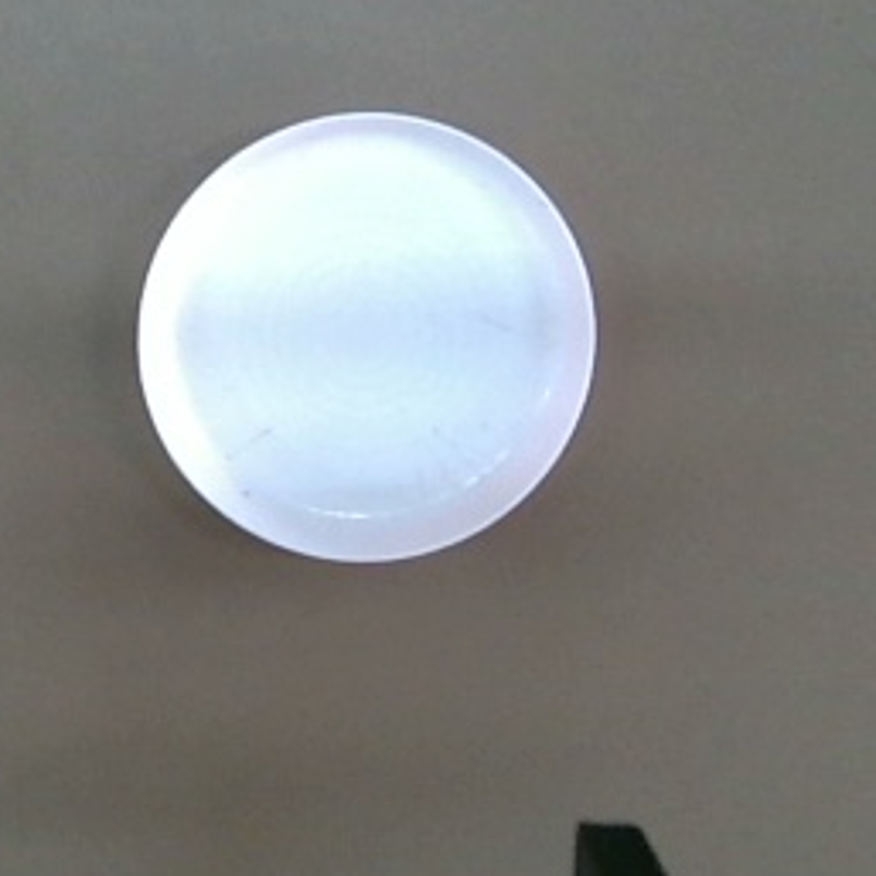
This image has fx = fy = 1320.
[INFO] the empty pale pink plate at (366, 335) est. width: 18.4 cm.
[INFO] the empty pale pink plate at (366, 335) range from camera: 54.5 cm.
